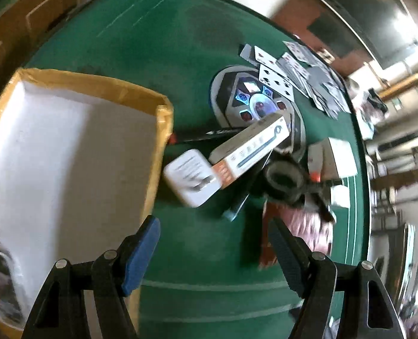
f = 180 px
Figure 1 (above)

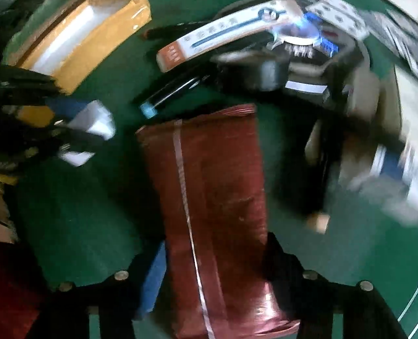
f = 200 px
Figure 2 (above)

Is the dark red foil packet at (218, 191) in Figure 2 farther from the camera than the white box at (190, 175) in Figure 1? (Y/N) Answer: N
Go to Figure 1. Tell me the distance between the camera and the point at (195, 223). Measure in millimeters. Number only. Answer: 197
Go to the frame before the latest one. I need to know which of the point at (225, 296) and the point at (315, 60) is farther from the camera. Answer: point at (315, 60)
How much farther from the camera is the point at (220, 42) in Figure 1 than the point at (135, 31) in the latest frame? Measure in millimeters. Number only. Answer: 82
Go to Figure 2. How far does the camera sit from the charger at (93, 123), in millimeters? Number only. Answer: 138
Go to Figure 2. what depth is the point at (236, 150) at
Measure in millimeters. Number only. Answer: 111
